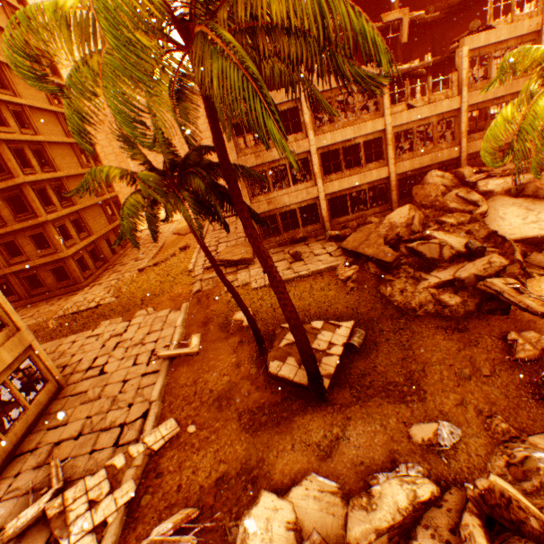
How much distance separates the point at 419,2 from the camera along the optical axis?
1066 inches

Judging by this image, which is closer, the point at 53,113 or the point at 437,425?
the point at 437,425

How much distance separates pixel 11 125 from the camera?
2201 centimetres

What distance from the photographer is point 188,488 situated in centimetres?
780

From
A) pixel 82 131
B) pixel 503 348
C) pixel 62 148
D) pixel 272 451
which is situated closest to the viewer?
pixel 82 131

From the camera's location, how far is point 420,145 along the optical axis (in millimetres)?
24315

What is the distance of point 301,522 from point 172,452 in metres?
4.87

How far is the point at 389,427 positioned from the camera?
761cm

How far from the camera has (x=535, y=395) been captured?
7413 mm

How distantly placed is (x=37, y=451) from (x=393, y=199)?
2266cm

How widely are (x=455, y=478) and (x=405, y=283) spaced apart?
8321mm

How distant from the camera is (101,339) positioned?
16.6 m

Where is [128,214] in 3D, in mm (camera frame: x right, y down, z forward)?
(-3621, -1453, 7199)

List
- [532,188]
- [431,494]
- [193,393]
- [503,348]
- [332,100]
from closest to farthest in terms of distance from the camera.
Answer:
[431,494] → [503,348] → [193,393] → [532,188] → [332,100]

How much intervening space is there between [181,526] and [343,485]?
12.2 feet

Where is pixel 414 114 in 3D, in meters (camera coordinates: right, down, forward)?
(9.04, -10.04, 18.15)

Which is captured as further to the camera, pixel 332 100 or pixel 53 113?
pixel 53 113

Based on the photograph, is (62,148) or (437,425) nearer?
(437,425)

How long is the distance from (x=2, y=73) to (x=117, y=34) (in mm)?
29897

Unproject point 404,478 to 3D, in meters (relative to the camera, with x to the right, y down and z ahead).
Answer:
(2.46, 3.82, 5.37)

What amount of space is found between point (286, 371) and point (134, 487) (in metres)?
5.34

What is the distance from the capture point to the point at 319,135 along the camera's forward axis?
18.0 meters

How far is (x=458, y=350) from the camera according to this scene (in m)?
9.25
